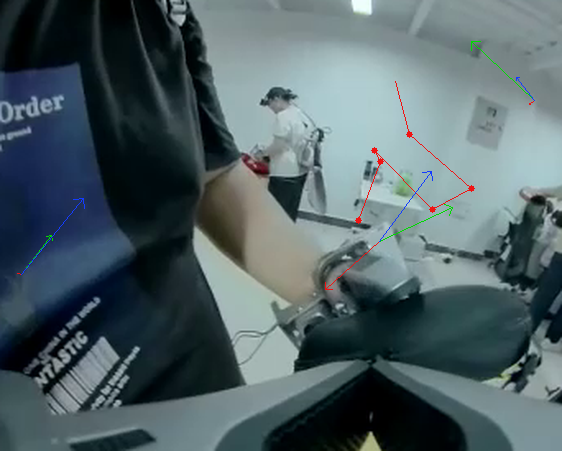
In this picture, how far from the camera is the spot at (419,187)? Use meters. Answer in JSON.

{"answer_m": 2.87}

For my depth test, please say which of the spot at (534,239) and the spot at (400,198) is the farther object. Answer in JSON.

{"answer": "spot at (400,198)"}

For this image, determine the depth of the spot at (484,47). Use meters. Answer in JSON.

{"answer_m": 2.01}

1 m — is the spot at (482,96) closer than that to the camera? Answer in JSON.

{"answer": false}

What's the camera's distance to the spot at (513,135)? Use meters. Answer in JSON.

{"answer_m": 2.17}

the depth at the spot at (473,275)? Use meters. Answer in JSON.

{"answer_m": 2.41}

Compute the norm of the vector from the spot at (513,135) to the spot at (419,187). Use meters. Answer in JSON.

{"answer_m": 1.51}

